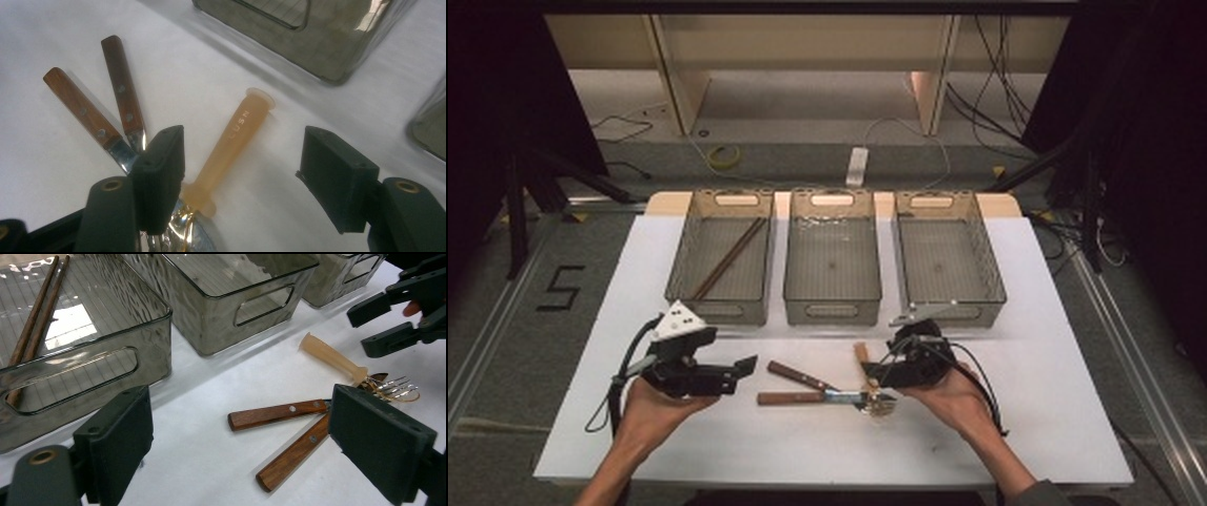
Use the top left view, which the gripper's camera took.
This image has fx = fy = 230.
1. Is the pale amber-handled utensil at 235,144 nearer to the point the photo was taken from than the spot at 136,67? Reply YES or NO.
YES.
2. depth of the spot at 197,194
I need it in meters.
The distance between the lens and the spot at 197,194 is 0.127 meters.
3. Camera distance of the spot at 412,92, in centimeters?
The spot at 412,92 appears at a camera distance of 14.5 centimeters.
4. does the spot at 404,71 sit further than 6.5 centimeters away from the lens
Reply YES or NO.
YES.
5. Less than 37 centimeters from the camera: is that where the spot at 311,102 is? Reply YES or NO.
YES.
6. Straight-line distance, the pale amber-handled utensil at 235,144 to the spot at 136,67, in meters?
The segment joining the pale amber-handled utensil at 235,144 and the spot at 136,67 has a length of 0.112 meters.
